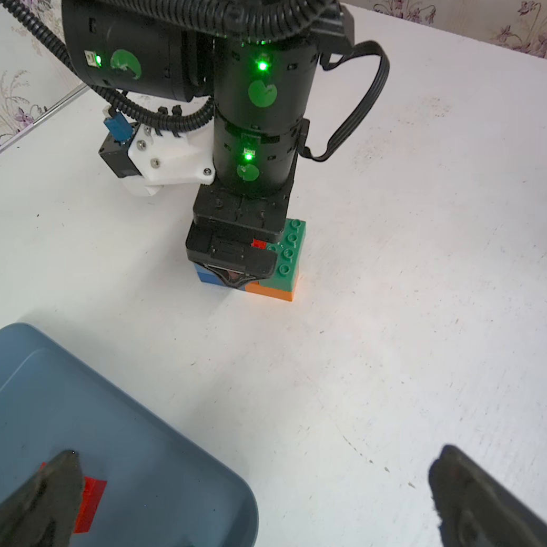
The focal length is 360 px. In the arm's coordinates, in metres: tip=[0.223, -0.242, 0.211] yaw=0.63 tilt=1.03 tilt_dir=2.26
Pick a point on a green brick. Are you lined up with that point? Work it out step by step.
Green brick: at (284, 283)
Spot straight below the gripper: (286, 488)
Gap right in the picture ≈ 0.004 m
Gap up in the picture ≈ 0.147 m
Picture right, in the arm's axes = (cos(yaw), sin(yaw)) = (cos(0.63), sin(0.63)) = (0.808, 0.589)
Picture up, in the arm's axes = (-sin(yaw), cos(yaw)) = (-0.589, 0.808)
Move = gap right · picture right + gap up · picture up = 0.004 · (0.808, 0.589) + 0.147 · (-0.589, 0.808) = (-0.083, 0.121) m
Goal = tip + move = (0.223, -0.242) + (-0.083, 0.121) = (0.140, -0.121) m
Distance to move = √((-0.083)² + 0.121²) = 0.147 m
Lined up (within 0.02 m)? 0.147 ≥ 0.02, so no
